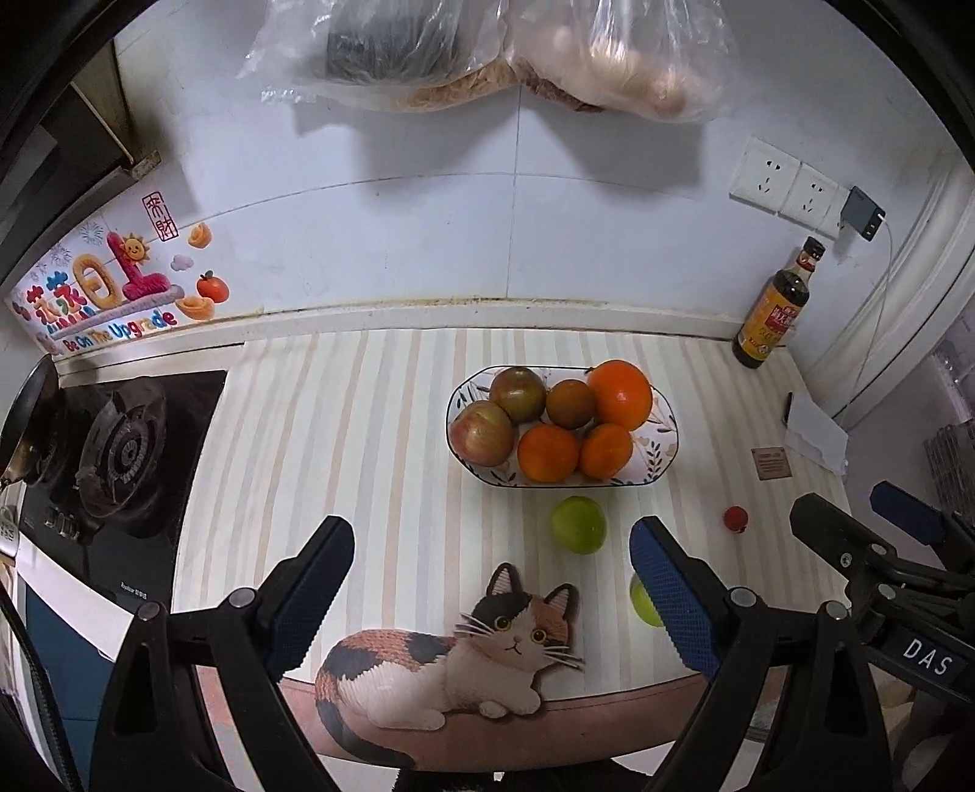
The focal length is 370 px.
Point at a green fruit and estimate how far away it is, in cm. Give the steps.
Pixel: (577, 518)
Edges: (551, 525), (606, 525)
Apparent span = 606 − 551 = 55 px
Physical span ≈ 5.3 cm
Depth = focal length × physical span / apparent span = 370 × 5.3 / 55 = 35.7 cm
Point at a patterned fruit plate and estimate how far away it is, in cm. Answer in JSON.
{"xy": [655, 441], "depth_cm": 41.9}
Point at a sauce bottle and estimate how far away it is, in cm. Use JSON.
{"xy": [783, 298], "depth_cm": 38.5}
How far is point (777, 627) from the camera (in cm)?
5.3
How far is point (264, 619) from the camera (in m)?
0.061
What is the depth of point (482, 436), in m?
0.357
